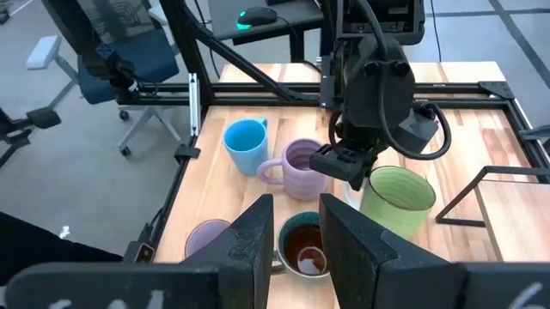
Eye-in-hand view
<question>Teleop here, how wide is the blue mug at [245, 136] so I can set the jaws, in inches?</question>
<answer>Something like 3.4 inches.</answer>
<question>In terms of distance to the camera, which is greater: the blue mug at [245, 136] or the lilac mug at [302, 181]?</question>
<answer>The blue mug sits farther back.</answer>
